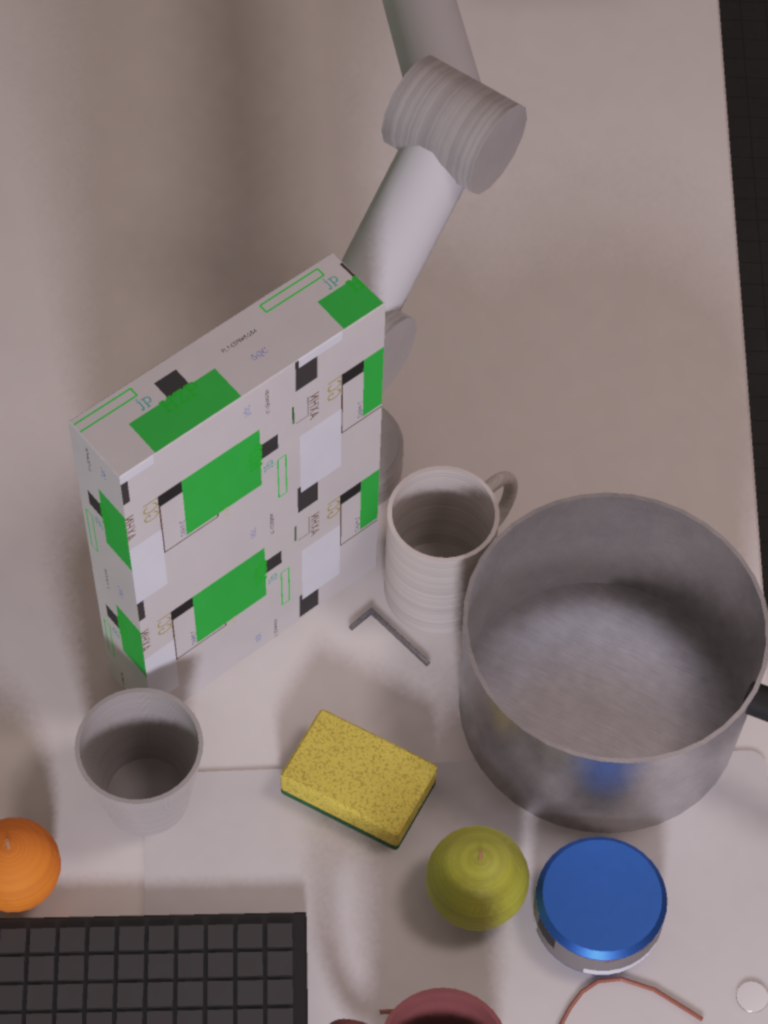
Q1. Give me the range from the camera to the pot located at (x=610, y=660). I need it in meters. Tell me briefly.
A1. 1.65 meters.

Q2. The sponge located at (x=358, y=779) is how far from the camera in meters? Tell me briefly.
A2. Looks like 1.58 meters.

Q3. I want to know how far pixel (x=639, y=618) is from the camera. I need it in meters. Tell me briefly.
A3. 1.67 meters, roughly.

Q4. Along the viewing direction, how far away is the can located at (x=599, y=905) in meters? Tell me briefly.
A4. Around 1.53 meters.

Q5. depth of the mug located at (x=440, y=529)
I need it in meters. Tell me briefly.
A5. Its depth is about 1.69 meters.

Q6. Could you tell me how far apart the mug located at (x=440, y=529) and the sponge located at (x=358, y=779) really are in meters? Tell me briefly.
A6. Just about 0.21 meters.

